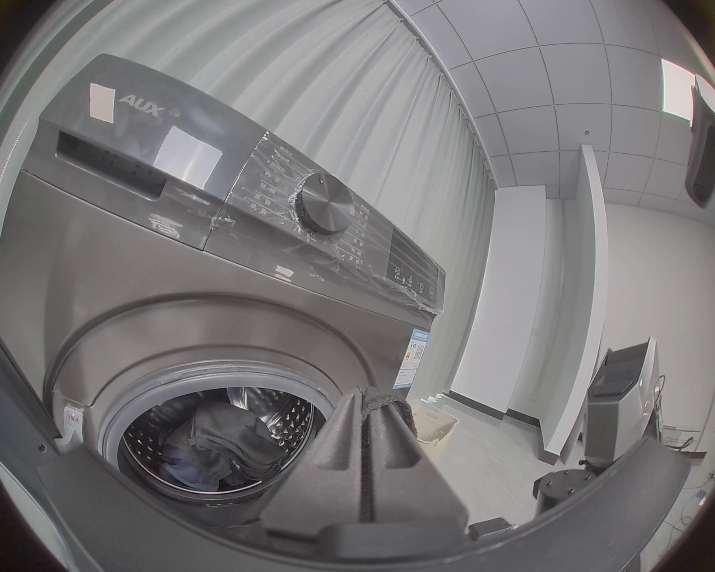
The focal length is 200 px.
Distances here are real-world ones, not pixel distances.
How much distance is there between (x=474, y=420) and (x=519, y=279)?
165.5cm

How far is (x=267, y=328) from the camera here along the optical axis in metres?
0.180

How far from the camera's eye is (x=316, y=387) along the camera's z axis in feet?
0.733

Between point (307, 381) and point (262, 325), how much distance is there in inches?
3.40

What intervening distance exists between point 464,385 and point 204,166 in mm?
2720

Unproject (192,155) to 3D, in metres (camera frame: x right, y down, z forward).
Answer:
(-0.119, -0.093, 0.106)

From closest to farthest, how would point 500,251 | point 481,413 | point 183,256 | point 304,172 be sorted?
point 183,256 < point 304,172 < point 481,413 < point 500,251

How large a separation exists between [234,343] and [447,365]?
2258mm

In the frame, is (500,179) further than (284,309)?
Yes

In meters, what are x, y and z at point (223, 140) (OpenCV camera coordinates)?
(-0.105, -0.114, 0.120)

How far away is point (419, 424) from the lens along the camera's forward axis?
90.3 cm

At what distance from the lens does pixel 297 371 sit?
21.0 cm

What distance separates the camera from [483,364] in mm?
2033

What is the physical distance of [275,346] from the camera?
0.622 ft

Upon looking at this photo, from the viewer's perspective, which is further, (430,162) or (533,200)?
(533,200)

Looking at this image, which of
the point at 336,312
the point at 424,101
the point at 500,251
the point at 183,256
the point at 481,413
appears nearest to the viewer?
the point at 183,256

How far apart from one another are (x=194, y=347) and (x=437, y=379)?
2210 mm

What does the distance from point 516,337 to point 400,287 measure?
2.436 meters

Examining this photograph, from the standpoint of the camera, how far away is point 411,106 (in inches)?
41.29

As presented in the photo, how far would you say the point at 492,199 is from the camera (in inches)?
93.55

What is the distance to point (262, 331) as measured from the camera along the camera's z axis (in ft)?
0.585

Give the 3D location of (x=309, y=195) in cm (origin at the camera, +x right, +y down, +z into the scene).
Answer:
(-4.2, -7.8, 16.5)

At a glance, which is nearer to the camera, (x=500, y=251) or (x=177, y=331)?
(x=177, y=331)
